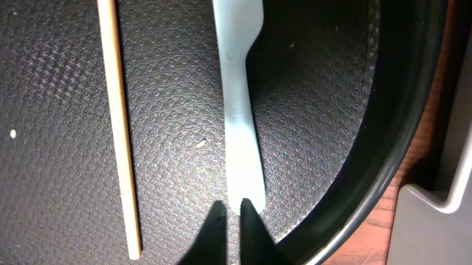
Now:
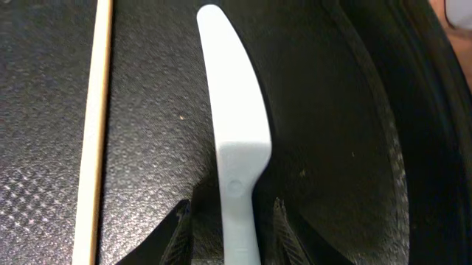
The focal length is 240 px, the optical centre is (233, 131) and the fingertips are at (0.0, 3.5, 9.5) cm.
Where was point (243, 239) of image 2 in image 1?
[238, 95]
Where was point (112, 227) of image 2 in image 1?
[136, 91]
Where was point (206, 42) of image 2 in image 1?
out of view
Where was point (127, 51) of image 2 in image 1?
out of view
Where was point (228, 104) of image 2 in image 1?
out of view
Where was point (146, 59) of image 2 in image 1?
out of view
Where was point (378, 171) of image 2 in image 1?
[354, 42]
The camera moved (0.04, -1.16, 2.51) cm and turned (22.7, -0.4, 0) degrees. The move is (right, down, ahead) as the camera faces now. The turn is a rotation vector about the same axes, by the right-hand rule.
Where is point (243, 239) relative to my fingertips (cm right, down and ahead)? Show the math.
In image 1: (238, 95)
Lens distortion: small
Without the rotation = (238, 95) rotated by (-22.7, 0.4, 0) degrees = (240, 192)
Parallax in y = 192 - 239 = -47 px
Pixels from centre = 192 - 131 = 61 px
Depth = (focal length × move down - pixels from centre × move ahead) / parallax = (240 × (-1.16) - 61 × 2.51) / (-47) = (-278.4 - 153.11) / (-47) = -431.51 / (-47) = 9.2 cm
Right of the camera = (x - centre x) × depth / focal length = (243 - 233) × 9.2 / 240 = 0.4 cm
Down from the camera = (y - centre y) × depth / focal length = (239 - 131) × 9.2 / 240 = 4.1 cm
Offset = (right, down, depth) - fingertips = (0.4, 4.1, 9.2) - (0.0, 3.5, 9.5) = (0.4, 0.6, -0.3) cm
Is that point where the fingertips would close? yes
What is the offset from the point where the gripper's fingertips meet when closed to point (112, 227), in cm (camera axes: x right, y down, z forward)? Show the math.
In image 1: (136, 91)
Lens distortion: small
Without the rotation = (136, 91) rotated by (-22.7, 0.4, 0) degrees = (137, 187)
Parallax in y = 187 - 227 = -40 px
Pixels from centre = 187 - 131 = 56 px
Depth = (focal length × move down - pixels from centre × move ahead) / parallax = (240 × (-1.16) - 56 × 2.51) / (-40) = (-278.4 - 140.56) / (-40) = -418.96 / (-40) = 10.5 cm
Right of the camera = (x - centre x) × depth / focal length = (112 - 233) × 10.5 / 240 = -5.3 cm
Down from the camera = (y - centre y) × depth / focal length = (227 - 131) × 10.5 / 240 = 4.2 cm
Offset = (right, down, depth) - fingertips = (-5.3, 4.2, 10.5) - (0.0, 3.5, 9.5) = (-5.3, 0.7, 1.0) cm
Is that point where the fingertips would close? no
